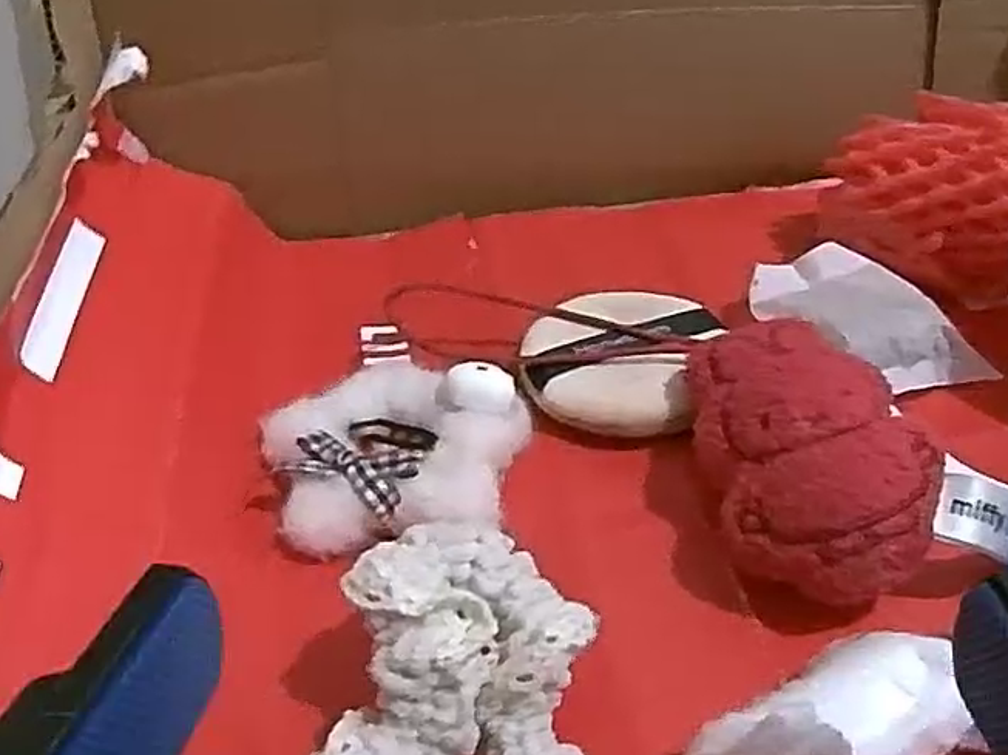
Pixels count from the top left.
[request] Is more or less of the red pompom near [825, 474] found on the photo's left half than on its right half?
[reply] less
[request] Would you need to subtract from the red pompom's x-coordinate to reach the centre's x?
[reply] yes
